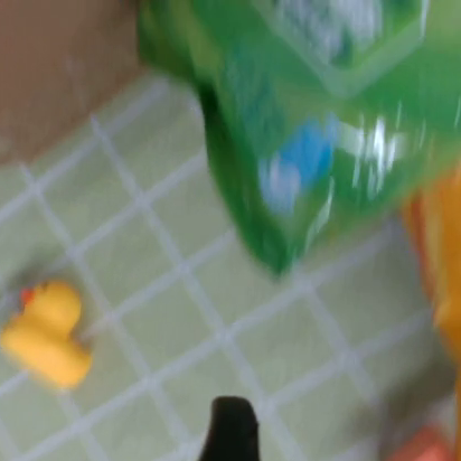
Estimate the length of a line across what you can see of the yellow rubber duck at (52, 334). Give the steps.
Physical size: about 4.6 cm
Opposite edges: (31, 370), (77, 295)
Size in the image = sqrt((77 - 31)^2 + (370 - 295)^2) = 88 px
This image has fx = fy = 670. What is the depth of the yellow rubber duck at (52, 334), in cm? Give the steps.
Distance from the camera = focal length * physical size / size in the image = 670 * 4.6 / 88 = 35.0 cm
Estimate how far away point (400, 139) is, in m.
0.181
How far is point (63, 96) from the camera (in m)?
0.300
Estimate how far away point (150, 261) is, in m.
0.356
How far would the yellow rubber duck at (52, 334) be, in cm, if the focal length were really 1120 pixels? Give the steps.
Distance from the camera = focal length * physical size / size in the image = 1120 * 4.6 / 88 = 58.5 cm
